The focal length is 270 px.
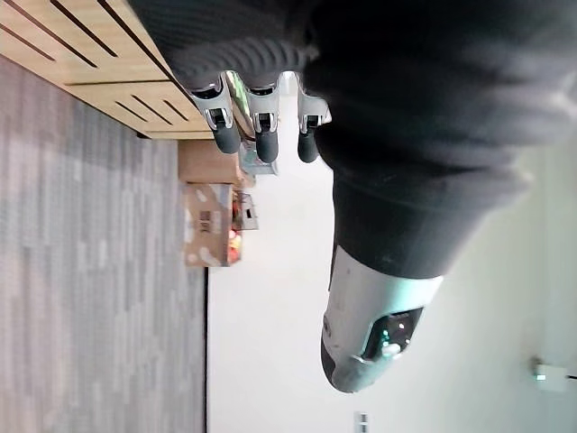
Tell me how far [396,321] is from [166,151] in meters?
1.635

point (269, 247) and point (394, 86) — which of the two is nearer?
point (394, 86)

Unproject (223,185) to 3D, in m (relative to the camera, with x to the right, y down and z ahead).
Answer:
(-0.445, -0.238, 1.656)

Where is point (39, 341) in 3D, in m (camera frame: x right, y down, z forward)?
(-0.779, 0.354, 0.817)

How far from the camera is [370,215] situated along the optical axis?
7.6cm

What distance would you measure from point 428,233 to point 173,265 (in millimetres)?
1662

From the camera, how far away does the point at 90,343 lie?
1000 mm

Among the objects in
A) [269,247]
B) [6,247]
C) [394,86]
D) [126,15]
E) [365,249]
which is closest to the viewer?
[394,86]

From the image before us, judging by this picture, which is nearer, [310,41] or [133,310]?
[310,41]

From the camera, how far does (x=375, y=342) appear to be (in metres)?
0.098

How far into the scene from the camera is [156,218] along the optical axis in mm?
1393

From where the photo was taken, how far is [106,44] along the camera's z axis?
59.1 cm

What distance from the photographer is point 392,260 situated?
0.264ft

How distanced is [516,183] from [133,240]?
1406 millimetres

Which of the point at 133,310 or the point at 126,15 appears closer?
the point at 126,15

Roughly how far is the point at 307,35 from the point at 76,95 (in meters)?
1.133

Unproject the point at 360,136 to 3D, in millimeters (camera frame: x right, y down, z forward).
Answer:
(15, -21, 65)

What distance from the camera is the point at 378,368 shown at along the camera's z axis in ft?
0.346

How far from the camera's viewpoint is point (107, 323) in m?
1.083

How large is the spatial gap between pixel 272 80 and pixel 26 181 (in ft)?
3.307

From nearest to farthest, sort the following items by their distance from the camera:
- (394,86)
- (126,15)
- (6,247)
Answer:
1. (394,86)
2. (126,15)
3. (6,247)

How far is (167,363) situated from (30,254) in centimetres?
97.5

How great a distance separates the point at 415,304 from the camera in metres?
0.089
